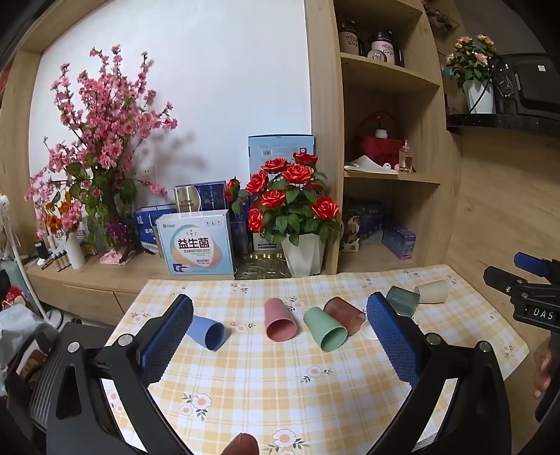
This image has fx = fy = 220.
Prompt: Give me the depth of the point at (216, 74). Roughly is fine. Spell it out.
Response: seven hundred fifty-eight millimetres

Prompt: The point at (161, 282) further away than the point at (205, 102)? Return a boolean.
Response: false

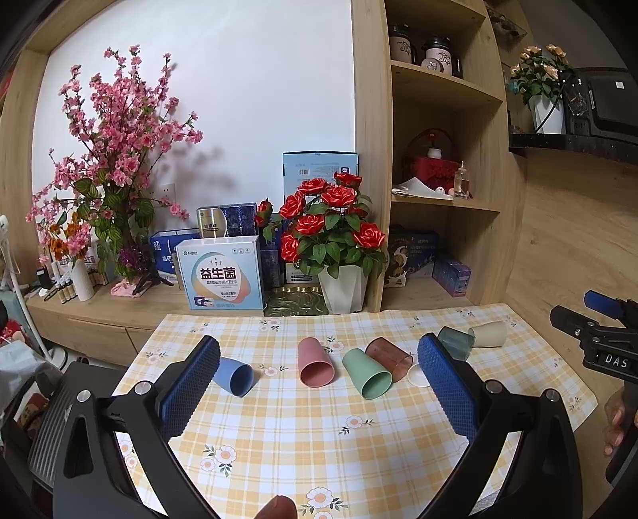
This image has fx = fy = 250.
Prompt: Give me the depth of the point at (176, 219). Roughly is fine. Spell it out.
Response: nine hundred forty-seven millimetres

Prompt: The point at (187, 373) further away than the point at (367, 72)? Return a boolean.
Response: false

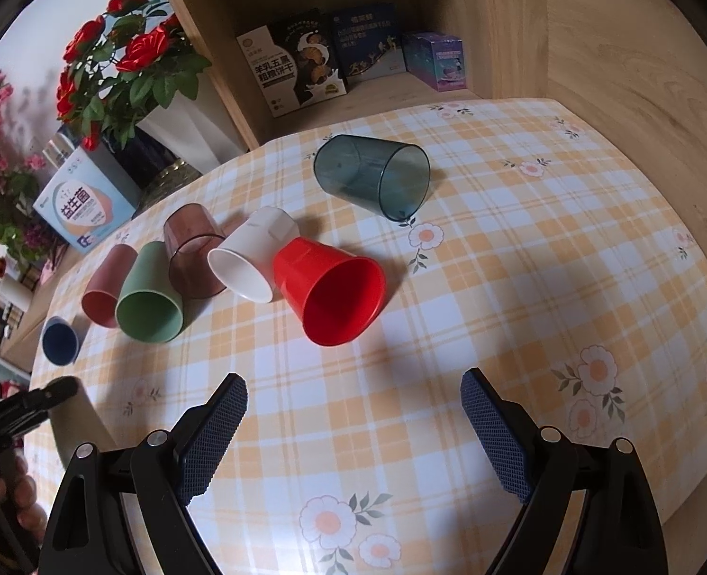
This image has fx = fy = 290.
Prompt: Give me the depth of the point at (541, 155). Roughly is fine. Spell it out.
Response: two hundred seventy-seven millimetres

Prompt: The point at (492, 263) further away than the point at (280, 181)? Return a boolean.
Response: false

